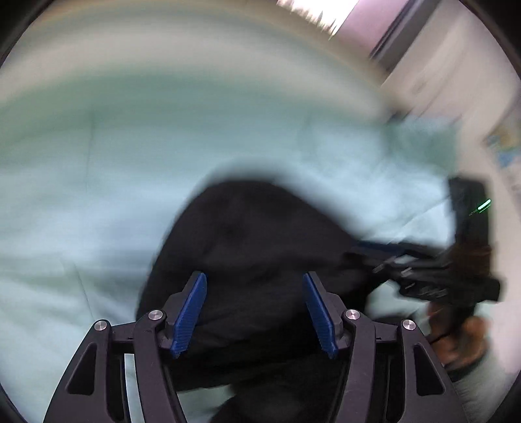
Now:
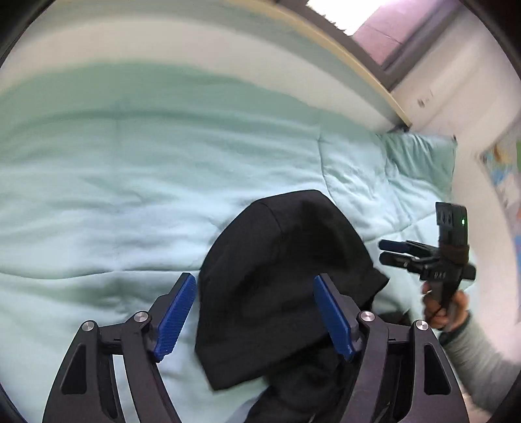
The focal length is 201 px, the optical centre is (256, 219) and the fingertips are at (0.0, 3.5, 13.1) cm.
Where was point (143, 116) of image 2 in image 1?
[117, 123]
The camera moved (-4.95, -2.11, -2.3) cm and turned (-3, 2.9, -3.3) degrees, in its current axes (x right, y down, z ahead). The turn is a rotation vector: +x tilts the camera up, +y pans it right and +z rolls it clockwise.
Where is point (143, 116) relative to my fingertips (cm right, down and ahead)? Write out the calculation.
Match in image 1: (117, 123)
Lens distortion: too large to triangulate
Estimated depth: about 23.1 cm
Right of the camera: about -16.5 cm
Down from the camera: about -14.9 cm
From the fingertips = (right, down, depth) - fingertips = (-16.5, -14.9, 23.1) - (0.0, 3.5, 13.1) = (-16.5, -18.4, 10.0) cm
Is that point where the fingertips would close? no
